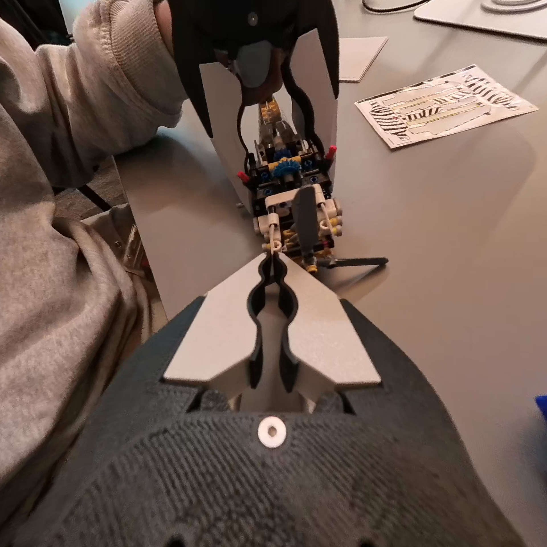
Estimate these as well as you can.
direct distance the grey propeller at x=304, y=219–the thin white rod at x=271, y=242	3.8 centimeters
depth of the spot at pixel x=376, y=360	6.9 centimeters
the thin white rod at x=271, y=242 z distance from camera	14.9 centimeters
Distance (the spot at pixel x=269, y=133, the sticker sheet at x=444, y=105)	21.3 centimeters
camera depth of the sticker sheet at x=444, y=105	25.5 centimeters
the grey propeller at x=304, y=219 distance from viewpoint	11.6 centimeters
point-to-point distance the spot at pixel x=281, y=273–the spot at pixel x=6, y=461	22.5 centimeters
